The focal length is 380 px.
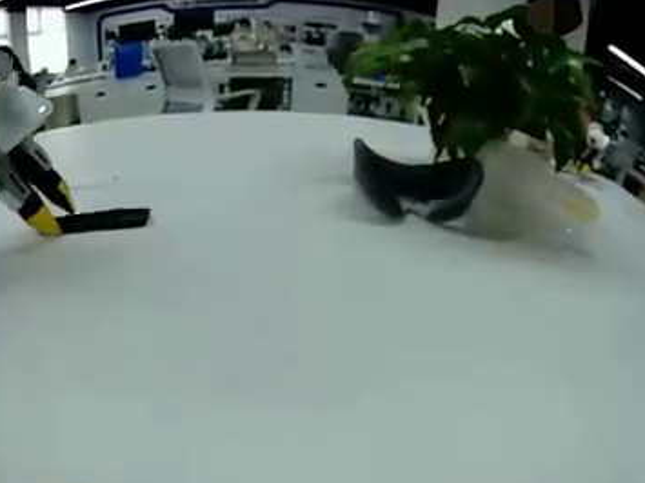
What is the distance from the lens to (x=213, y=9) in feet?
14.442

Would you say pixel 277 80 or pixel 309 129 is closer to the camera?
pixel 309 129

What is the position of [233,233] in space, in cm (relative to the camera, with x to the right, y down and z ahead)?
(-9.7, -1.0, 41.6)

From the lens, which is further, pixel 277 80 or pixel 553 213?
pixel 277 80

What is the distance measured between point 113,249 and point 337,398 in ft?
0.943

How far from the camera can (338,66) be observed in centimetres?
292.9

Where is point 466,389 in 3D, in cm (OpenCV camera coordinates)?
(10.9, 10.3, 25.3)

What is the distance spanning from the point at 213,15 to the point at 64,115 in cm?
297.9

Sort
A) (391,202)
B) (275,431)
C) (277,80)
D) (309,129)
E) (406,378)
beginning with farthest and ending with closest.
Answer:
(277,80)
(309,129)
(391,202)
(406,378)
(275,431)

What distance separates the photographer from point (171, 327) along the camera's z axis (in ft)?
0.907

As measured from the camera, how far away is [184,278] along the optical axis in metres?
0.333

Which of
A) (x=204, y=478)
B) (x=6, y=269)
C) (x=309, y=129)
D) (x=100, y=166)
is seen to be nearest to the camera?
(x=204, y=478)

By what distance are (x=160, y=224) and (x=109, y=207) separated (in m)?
0.105

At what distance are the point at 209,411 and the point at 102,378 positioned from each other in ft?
0.278

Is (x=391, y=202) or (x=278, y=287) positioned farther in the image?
(x=391, y=202)

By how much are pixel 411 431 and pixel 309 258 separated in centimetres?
20.7

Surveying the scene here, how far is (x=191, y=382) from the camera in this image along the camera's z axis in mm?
233

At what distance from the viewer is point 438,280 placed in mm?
377

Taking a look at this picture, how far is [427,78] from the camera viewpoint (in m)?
0.487

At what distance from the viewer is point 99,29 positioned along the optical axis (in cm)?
418.3

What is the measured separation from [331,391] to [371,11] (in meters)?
5.495

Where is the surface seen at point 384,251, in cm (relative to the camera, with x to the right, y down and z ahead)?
(6.7, 1.0, 41.2)

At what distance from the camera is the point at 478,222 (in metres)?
0.491
